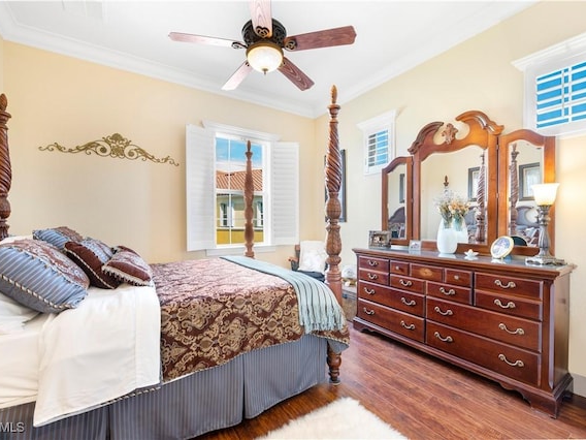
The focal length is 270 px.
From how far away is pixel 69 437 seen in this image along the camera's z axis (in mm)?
1170

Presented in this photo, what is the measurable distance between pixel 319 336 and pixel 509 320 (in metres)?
1.32

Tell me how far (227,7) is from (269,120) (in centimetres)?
185

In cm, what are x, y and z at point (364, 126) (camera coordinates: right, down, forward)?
(93, -123, 360)

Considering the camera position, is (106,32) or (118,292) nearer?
(118,292)

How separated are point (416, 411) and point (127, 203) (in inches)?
130

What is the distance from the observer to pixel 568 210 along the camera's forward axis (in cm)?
205

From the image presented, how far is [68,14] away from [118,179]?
1.52 metres

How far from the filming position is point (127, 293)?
1397 millimetres

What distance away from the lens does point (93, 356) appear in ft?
3.68

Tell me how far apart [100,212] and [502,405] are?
3.88 meters

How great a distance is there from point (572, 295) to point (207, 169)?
3699 mm

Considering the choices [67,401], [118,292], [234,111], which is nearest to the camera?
[67,401]

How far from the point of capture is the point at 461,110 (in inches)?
105

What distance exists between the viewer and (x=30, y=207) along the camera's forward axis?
2.58 metres

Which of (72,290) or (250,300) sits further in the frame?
(250,300)

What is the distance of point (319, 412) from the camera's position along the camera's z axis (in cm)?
171

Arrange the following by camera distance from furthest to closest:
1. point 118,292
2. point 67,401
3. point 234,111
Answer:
point 234,111
point 118,292
point 67,401

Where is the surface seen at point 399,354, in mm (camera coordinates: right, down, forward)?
(958, 1217, 2479)

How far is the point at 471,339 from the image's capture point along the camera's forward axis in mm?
2117

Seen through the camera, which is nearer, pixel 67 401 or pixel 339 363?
pixel 67 401

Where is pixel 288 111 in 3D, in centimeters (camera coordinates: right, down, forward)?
(-9, -172, 427)

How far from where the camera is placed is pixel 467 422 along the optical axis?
1.67 m
